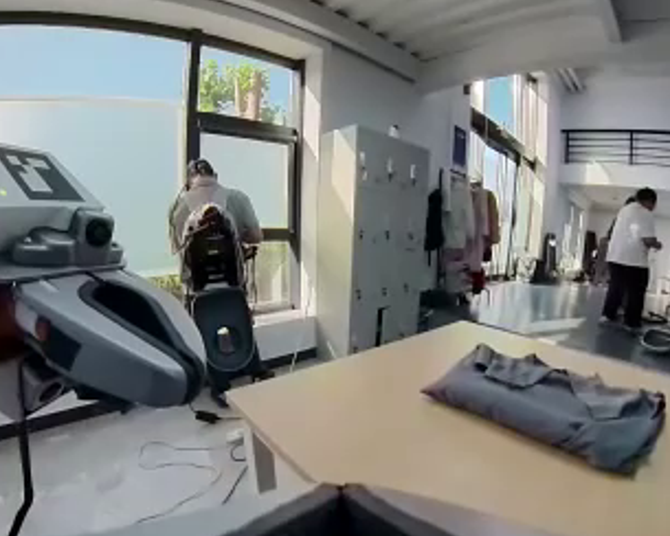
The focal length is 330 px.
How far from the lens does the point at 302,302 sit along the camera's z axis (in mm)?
2943

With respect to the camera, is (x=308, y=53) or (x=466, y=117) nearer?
(x=308, y=53)

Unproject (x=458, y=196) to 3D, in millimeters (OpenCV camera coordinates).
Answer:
(1322, -799, 3481)

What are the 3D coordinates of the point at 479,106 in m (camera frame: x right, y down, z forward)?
(2.209, -2.569, 4.768)

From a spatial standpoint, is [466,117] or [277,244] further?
[466,117]

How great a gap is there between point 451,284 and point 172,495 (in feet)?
11.295

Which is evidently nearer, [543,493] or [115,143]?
[543,493]

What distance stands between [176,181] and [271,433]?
2.243 metres

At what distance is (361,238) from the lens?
2.446m

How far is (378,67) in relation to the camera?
2988mm

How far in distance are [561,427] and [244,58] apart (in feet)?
10.023

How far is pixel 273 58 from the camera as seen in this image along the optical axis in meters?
2.620

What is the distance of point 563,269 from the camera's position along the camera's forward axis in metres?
6.770

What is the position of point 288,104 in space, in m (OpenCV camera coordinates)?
(-0.402, -1.441, 2.813)

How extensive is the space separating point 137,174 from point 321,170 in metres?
1.361

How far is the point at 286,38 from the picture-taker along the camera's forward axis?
7.773 feet

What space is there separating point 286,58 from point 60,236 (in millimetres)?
3115

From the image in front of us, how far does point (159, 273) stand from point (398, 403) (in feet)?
7.129

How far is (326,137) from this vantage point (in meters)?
2.583

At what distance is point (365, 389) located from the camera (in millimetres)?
695

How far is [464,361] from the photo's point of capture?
0.800 m

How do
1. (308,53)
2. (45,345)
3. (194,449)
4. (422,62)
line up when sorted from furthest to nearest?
(422,62)
(308,53)
(194,449)
(45,345)

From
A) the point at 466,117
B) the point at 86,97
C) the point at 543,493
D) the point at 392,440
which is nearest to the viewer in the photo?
the point at 543,493
